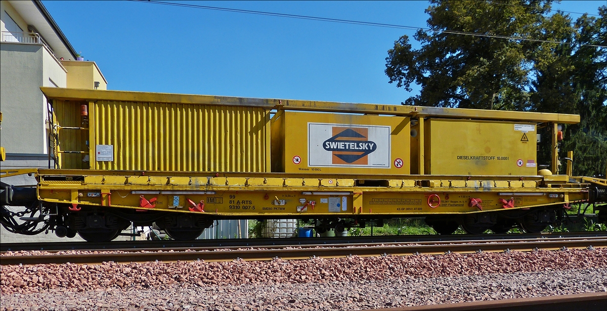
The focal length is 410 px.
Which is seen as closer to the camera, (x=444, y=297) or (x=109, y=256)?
(x=444, y=297)

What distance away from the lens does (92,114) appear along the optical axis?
26.6 feet

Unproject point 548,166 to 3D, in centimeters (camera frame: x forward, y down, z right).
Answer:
(1107, 29, 660)

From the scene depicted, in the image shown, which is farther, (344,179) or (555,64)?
(555,64)

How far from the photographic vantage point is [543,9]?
808 inches

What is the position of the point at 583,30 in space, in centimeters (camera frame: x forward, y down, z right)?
(2244, -684, 1535)

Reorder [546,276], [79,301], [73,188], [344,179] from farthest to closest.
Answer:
[344,179] → [73,188] → [546,276] → [79,301]

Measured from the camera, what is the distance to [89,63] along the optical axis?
17938 mm

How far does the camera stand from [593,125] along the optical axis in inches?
768

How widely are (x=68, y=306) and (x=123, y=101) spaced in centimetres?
474

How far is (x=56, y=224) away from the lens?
7.80m

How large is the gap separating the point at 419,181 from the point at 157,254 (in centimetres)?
584

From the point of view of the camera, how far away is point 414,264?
6.64m

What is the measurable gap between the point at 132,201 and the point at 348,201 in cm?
436

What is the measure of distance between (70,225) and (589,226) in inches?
589

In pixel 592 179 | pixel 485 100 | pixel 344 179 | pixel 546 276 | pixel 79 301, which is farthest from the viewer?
pixel 485 100

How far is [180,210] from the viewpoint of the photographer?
26.4ft

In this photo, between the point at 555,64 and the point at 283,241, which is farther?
the point at 555,64

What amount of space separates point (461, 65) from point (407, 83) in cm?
290

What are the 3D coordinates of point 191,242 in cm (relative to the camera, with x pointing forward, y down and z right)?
(809, 173, -220)

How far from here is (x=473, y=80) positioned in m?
18.8

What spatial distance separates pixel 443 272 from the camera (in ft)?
21.4

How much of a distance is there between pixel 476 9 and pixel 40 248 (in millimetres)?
20090
